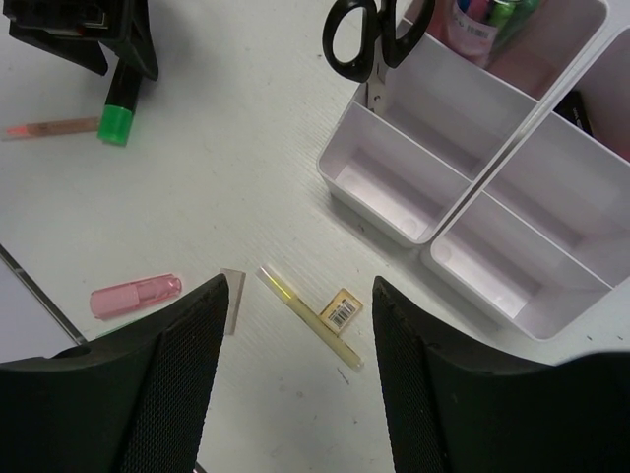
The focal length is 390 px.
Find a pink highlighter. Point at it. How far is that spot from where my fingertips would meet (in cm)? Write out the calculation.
Where the fingertips would meet: pixel (298, 285), depth ≈ 14.9 cm
Pink highlighter: pixel (114, 301), depth ≈ 34.7 cm
Ahead = object depth − fingertip depth = 34.7 − 14.9 = 19.8 cm
Right of the fingertips ≈ -17.5 cm
Down from the fingertips ≈ 3.6 cm
Straight-line distance = √(ahead² + right² + down²) = √(19.8² + (-17.5)² + 3.6²) = 26.7 cm
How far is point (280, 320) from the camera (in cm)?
33.4
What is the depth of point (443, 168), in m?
0.242
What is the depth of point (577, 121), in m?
0.246
